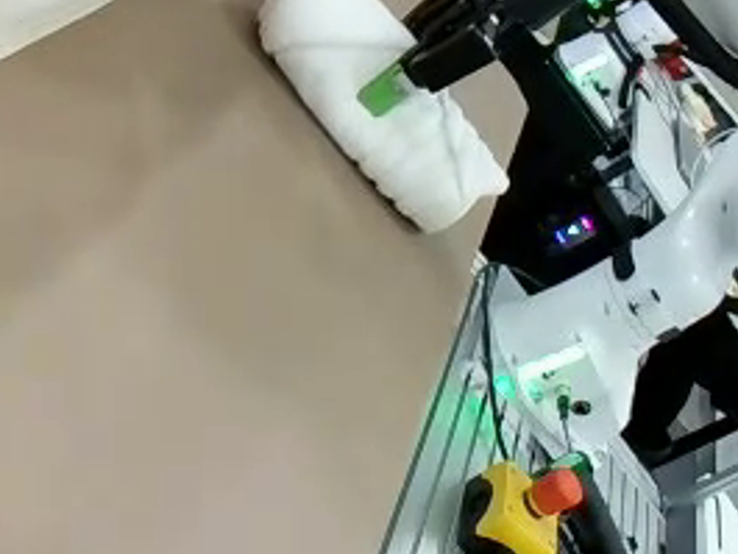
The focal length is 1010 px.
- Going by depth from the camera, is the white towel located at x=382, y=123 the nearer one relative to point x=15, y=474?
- Nope.
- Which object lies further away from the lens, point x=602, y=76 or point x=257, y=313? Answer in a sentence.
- Of point x=602, y=76 and point x=257, y=313, the one with the larger depth is point x=602, y=76.
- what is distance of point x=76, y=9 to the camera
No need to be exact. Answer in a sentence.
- From the lens, point x=76, y=9 is about 21in away.
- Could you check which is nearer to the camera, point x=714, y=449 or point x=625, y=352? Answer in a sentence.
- Between point x=625, y=352 and point x=714, y=449, the nearer to the camera turns out to be point x=625, y=352.
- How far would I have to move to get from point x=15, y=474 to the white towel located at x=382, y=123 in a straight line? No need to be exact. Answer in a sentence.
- The 3D distance between point x=15, y=474 and the white towel located at x=382, y=123 comes to 16in.
